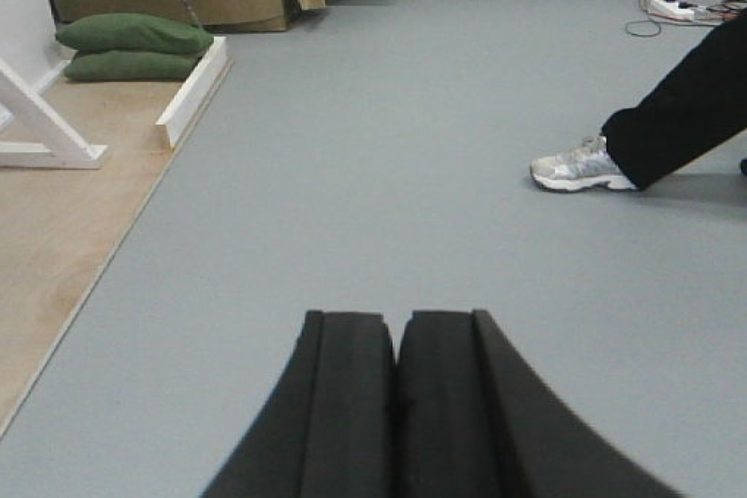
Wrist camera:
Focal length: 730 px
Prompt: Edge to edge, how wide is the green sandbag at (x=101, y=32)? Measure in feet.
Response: 0.4 feet.

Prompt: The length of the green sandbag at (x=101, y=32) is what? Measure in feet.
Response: 1.6 feet.

